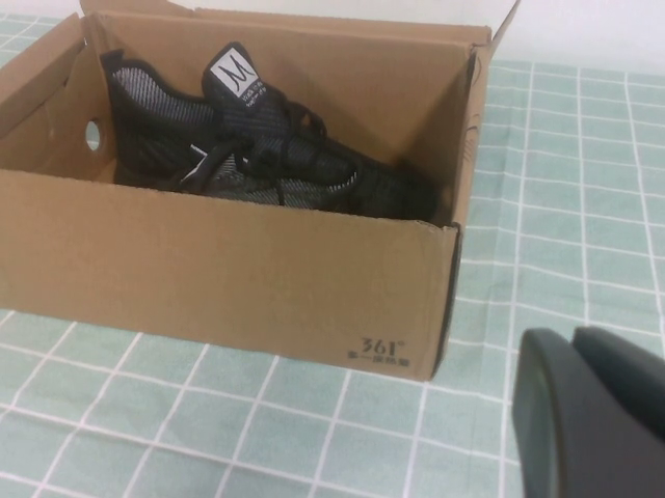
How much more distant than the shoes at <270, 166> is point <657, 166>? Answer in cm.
10.2

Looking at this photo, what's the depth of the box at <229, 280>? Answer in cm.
40.4

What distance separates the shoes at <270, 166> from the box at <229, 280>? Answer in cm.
15.6

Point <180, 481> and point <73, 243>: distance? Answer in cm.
16.6

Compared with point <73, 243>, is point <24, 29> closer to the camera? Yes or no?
No

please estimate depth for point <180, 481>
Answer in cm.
39.3

